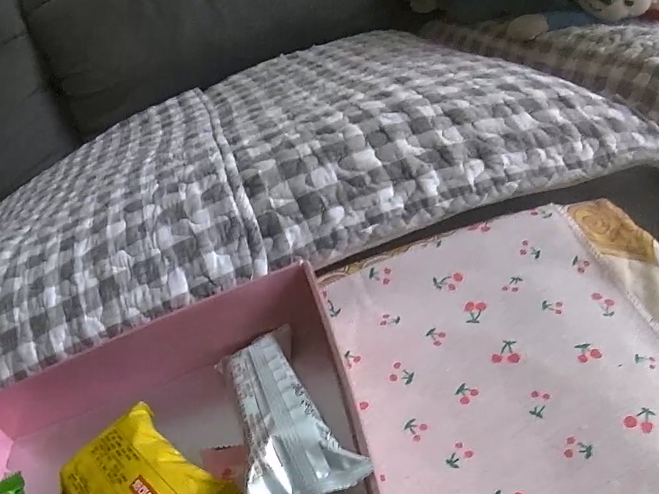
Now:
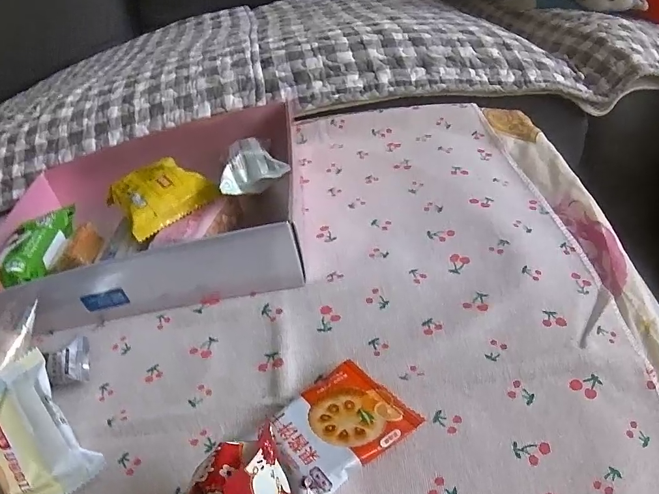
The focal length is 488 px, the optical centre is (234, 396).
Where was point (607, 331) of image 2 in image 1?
out of view
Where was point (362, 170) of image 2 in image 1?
[447, 373]
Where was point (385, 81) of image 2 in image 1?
[434, 191]
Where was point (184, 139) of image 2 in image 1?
[159, 345]
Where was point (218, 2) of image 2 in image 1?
[163, 92]
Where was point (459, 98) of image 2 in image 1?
[534, 199]
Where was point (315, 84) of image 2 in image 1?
[334, 213]
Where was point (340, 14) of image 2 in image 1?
[320, 81]
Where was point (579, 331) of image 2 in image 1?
out of view
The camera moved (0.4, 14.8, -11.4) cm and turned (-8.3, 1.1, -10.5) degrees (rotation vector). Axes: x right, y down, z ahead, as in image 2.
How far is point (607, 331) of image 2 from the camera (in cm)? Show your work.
In image 1: out of view, so can't triangulate
Estimated depth ~ 19.3 cm
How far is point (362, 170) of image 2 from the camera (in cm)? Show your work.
In image 1: (447, 373)
Lens distortion: too large to triangulate
Estimated depth ~ 33.3 cm
